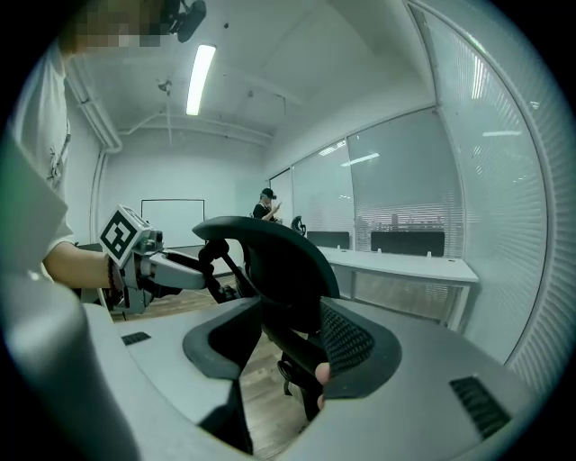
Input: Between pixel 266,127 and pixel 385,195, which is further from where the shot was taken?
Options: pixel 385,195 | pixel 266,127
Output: pixel 266,127
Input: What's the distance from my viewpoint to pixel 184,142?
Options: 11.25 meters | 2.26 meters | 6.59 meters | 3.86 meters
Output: 2.26 meters
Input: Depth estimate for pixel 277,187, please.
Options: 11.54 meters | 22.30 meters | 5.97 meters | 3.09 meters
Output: 3.09 meters
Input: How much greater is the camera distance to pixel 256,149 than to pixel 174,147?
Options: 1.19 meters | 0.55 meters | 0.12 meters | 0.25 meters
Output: 1.19 meters
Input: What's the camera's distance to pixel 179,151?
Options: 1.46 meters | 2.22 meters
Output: 2.22 meters
